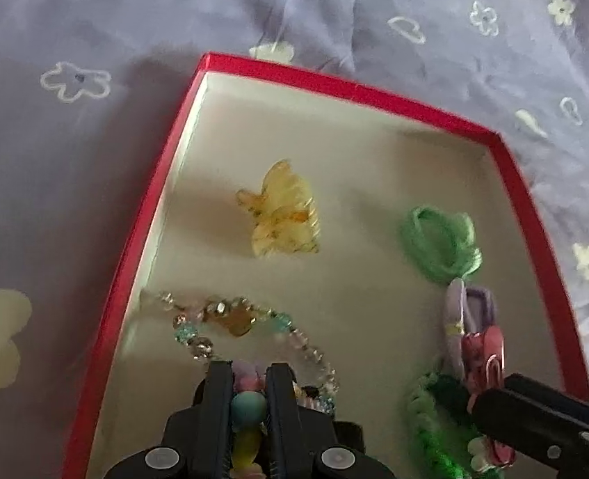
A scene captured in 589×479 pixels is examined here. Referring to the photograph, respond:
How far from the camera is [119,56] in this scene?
0.770 feet

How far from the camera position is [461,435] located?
0.496 feet

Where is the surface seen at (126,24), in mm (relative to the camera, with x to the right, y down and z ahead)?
(-112, -153, 256)

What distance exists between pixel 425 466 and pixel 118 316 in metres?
0.13

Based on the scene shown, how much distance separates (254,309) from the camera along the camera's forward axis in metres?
0.17

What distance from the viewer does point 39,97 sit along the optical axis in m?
0.19

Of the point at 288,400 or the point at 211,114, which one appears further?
the point at 211,114

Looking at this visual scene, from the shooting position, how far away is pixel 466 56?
0.37 m

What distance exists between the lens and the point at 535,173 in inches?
12.16

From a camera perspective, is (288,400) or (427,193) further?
(427,193)

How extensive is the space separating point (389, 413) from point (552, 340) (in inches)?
4.21

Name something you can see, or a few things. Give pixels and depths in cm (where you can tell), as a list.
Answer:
- clear bead bracelet [238,320]
- pastel bead bracelet [245,414]
- red-rimmed box [155,198]: 17.0 cm

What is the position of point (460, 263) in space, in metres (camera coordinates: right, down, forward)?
(0.084, 0.011, 0.205)

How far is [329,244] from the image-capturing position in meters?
0.20

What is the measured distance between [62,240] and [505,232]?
243mm

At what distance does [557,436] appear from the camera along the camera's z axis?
0.350 feet

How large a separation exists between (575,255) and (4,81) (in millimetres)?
394

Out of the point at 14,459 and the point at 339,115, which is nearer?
the point at 14,459
